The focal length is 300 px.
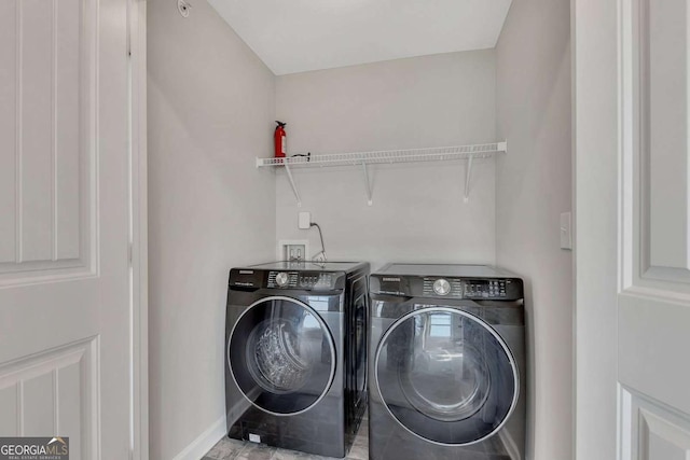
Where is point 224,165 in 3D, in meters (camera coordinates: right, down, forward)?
(-0.73, -0.39, 1.80)

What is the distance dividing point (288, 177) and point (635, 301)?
2.11m

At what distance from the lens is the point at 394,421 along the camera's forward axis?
1.42m

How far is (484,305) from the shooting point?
1.35m

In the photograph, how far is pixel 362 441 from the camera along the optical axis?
1693 millimetres

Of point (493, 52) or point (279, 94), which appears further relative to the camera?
point (279, 94)

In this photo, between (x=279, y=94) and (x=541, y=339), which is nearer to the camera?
(x=541, y=339)

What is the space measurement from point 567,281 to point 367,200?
144cm

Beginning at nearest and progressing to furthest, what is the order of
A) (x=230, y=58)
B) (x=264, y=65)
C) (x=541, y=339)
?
(x=541, y=339), (x=230, y=58), (x=264, y=65)

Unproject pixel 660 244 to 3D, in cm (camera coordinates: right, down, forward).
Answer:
(67, 3, 63)

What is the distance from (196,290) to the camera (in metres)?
1.57

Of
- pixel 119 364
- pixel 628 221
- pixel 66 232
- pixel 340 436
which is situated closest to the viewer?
pixel 628 221

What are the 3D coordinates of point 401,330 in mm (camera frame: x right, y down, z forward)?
(272, 481, 1426)

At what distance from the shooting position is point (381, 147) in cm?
225

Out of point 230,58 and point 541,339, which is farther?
point 230,58

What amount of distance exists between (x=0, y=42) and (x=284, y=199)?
1.76 meters

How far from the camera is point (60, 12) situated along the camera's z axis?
85cm

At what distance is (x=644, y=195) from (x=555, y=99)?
627 mm

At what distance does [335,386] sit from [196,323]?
0.79 metres

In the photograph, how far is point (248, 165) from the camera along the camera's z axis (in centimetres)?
205

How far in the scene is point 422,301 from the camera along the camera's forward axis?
1.42 m

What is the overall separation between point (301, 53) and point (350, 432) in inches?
98.6

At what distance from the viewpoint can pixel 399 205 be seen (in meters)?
2.23
